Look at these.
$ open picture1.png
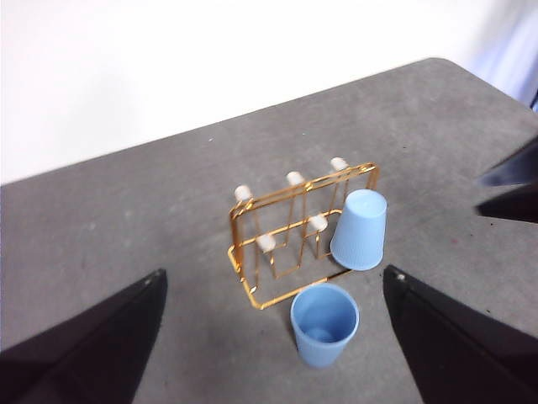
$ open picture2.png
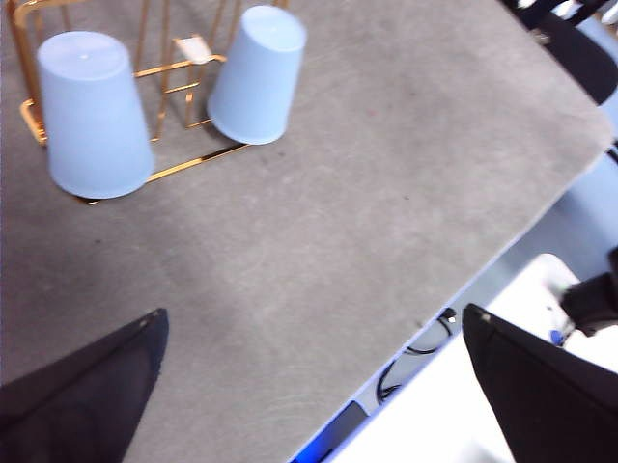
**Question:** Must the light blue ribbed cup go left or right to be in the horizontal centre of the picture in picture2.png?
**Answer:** right

